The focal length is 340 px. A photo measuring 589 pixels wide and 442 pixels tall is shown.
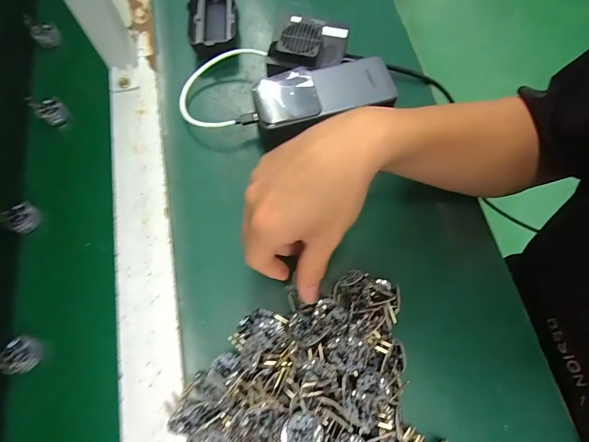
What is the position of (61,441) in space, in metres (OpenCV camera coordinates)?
(-0.193, 0.182, 0.279)

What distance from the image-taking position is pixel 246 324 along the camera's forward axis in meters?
0.287

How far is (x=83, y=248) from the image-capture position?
0.377 m

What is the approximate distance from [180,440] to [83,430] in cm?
10.0

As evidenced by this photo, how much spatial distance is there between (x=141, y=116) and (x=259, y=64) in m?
0.139

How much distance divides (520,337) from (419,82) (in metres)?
0.271

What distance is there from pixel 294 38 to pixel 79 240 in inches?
12.43

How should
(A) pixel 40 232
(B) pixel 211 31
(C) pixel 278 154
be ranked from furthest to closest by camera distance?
1. (B) pixel 211 31
2. (A) pixel 40 232
3. (C) pixel 278 154

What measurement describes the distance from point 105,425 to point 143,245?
6.45 inches

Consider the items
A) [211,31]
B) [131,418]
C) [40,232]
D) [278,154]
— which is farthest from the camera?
[211,31]

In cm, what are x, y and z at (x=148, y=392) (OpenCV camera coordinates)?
(-11.7, 13.7, 27.1)

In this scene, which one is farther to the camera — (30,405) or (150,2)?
(150,2)

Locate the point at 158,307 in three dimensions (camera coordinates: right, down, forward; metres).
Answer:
(-0.118, 0.075, 0.292)

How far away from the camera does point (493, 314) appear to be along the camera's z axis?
0.993 feet

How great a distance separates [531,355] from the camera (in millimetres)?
280

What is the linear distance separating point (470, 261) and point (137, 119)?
0.362m

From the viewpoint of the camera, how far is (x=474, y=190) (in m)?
0.307

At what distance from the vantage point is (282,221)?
21.8cm

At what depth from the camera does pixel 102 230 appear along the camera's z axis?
394 millimetres

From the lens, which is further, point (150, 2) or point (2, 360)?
point (150, 2)

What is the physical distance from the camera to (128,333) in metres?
0.286

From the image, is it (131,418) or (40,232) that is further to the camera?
(40,232)

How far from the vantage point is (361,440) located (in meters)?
0.222
